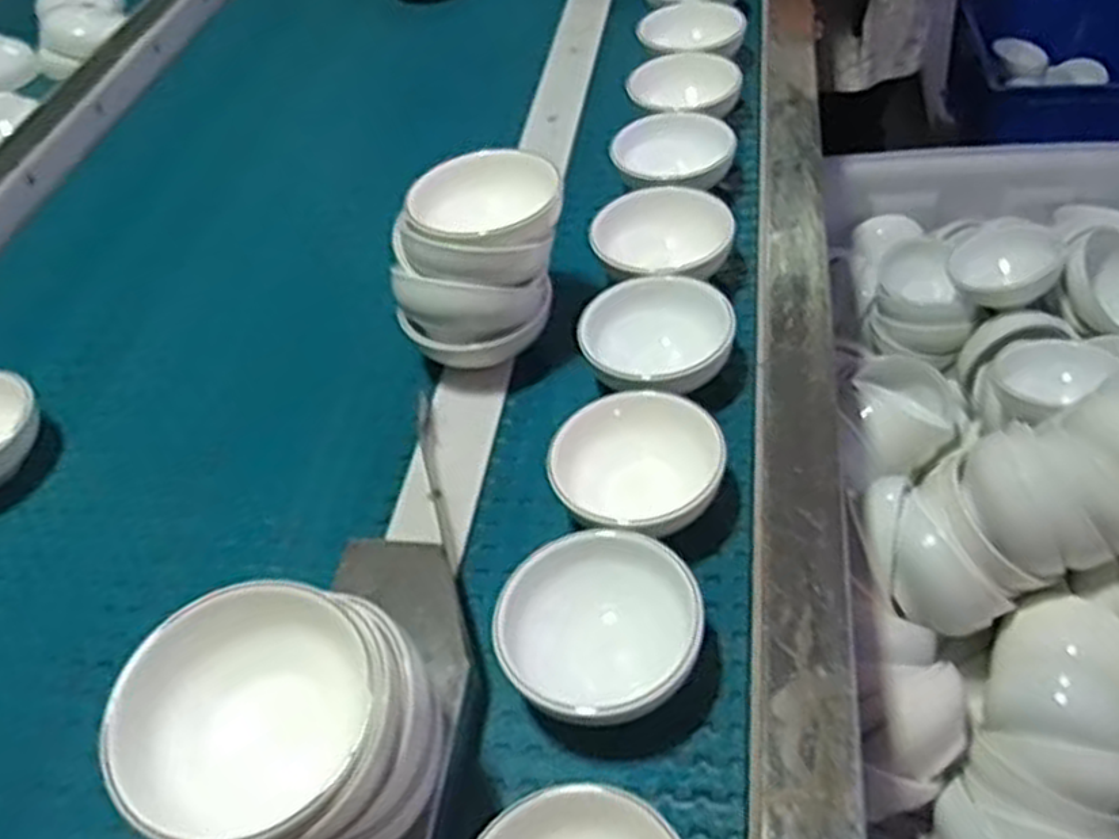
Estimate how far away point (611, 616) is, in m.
0.545
